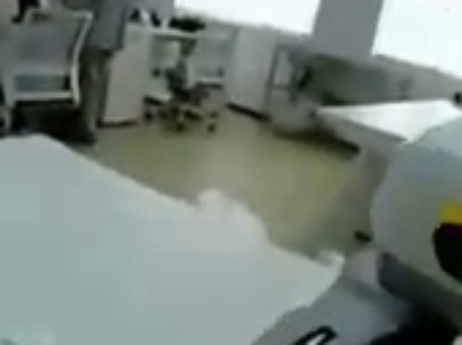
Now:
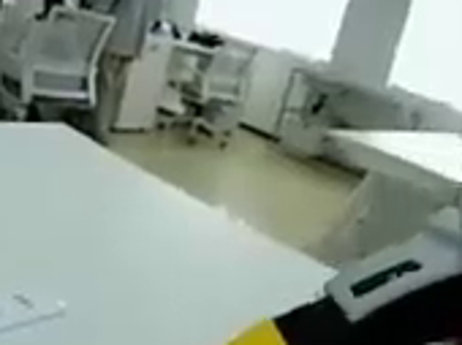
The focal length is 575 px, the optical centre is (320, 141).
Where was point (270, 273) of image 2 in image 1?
[258, 282]
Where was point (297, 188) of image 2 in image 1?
[290, 168]
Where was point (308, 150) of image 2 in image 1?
[299, 126]
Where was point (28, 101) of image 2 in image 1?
[12, 106]
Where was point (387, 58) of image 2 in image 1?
[370, 27]
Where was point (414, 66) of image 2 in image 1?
[398, 33]
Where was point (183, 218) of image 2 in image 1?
[170, 229]
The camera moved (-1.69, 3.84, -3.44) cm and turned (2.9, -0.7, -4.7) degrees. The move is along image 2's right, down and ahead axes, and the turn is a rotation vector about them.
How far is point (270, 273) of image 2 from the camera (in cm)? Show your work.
In image 1: (258, 282)
Lens distortion: small
Corrected for the turn = (258, 282) rotated by (-2.9, 0.7, 4.7) degrees = (252, 308)
Shift in y = 308 - 273 = 35 px
Pixels from centre = 308 - 141 = 167 px
Depth = (focal length · move down - pixels from centre · move ahead) / shift = (575 · 3.84 - 167 · (-3.44)) / 35 = (2208 - (-574.48)) / 35 = 2782.48 / 35 = 79.5 cm
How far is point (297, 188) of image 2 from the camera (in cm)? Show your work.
In image 1: (290, 168)
Lens distortion: small
Corrected for the turn = (290, 168) rotated by (-2.9, 0.7, 4.7) degrees = (294, 195)
Shift in y = 195 - 188 = 7 px, too small to triangulate
Depth ≈ 421.8 cm
